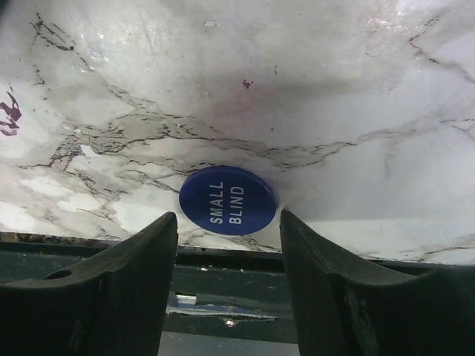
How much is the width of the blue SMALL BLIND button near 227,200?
1.9 in
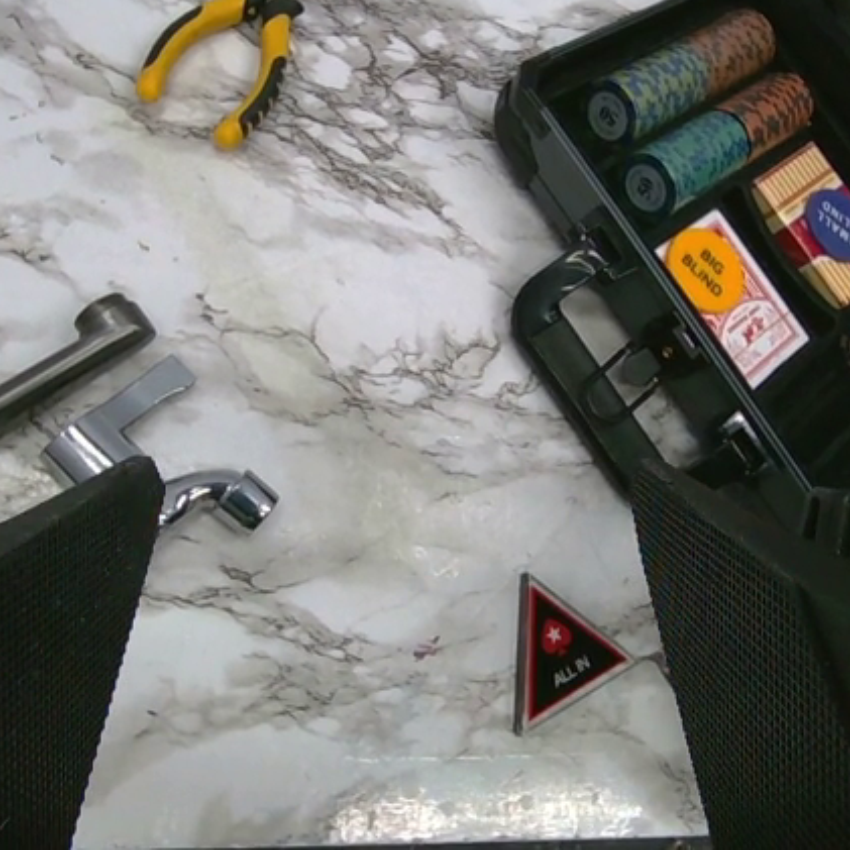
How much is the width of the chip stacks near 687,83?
1.5 in
